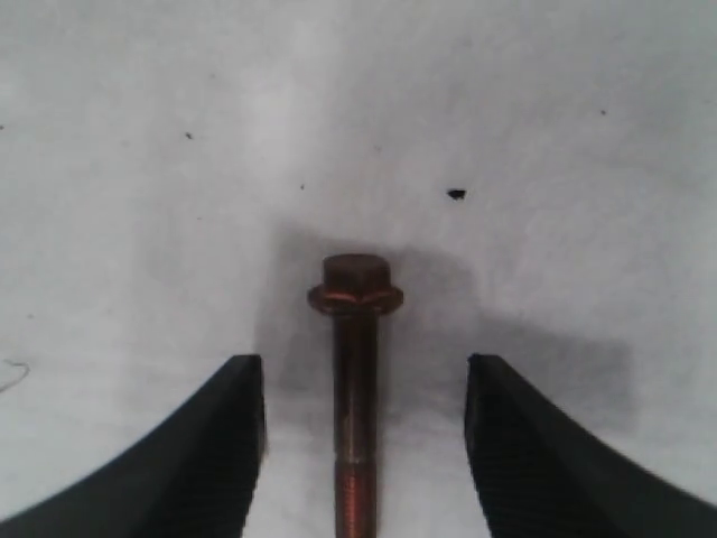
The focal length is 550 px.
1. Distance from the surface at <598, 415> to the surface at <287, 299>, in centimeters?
I'd say 8.1 cm.
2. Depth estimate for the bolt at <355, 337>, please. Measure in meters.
Looks like 0.127 m.
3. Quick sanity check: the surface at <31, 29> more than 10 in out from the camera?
no
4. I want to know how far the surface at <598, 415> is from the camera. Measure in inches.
Looks like 5.4 in.
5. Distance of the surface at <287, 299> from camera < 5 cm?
no
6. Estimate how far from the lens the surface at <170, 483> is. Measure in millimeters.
The surface at <170, 483> sits about 70 mm away.
